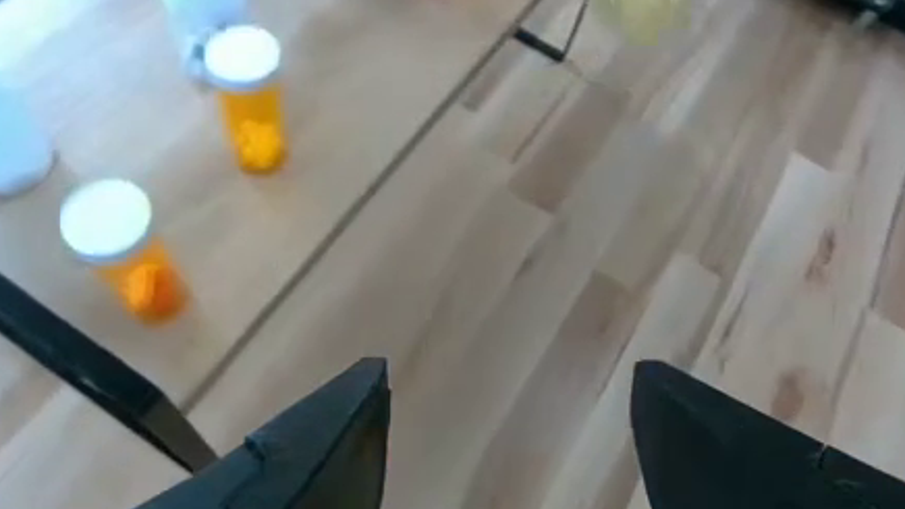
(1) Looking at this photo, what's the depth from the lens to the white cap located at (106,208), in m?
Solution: 0.210 metres
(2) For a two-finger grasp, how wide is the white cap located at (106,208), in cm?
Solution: 2.7 centimetres
